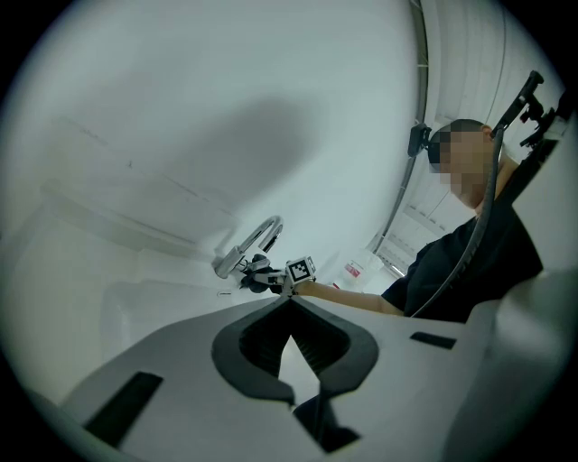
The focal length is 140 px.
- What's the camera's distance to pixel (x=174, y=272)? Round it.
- The estimated depth of pixel (x=174, y=272) from the camera is 29 cm.
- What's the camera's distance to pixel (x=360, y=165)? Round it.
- The estimated depth of pixel (x=360, y=165) from the camera is 69 cm.
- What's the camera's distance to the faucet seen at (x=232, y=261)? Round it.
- The estimated depth of the faucet seen at (x=232, y=261) from the camera is 39 cm.
